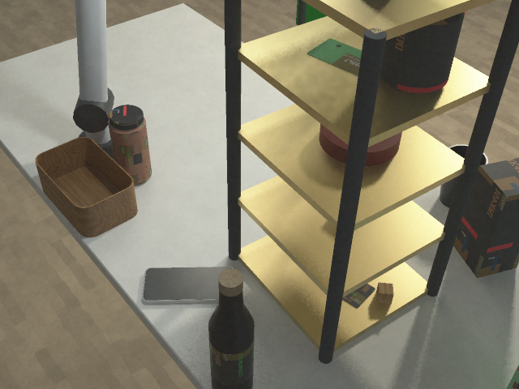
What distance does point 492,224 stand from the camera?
3.336 feet

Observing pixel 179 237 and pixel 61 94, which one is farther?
pixel 61 94

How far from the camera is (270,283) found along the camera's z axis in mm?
1060

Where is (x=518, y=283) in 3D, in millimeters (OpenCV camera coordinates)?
(434, 149, 1086)

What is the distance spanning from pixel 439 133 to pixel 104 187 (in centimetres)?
204.3

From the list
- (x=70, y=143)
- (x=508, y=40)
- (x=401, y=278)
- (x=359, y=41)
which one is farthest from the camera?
(x=70, y=143)

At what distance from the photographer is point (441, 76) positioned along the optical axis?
75.8 cm

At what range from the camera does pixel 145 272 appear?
1.076 meters

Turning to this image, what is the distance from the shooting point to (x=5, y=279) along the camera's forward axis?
2253 millimetres

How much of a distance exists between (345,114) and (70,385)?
153.7 centimetres

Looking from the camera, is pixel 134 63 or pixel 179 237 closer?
pixel 179 237

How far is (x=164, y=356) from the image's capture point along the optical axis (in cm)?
203.6

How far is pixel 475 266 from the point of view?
1.087m

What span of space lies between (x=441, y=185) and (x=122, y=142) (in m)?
0.595

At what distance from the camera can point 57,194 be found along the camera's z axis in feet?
3.796

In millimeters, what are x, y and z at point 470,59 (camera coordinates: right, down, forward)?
(1114, -712, 3421)

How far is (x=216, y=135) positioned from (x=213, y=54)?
0.334 meters
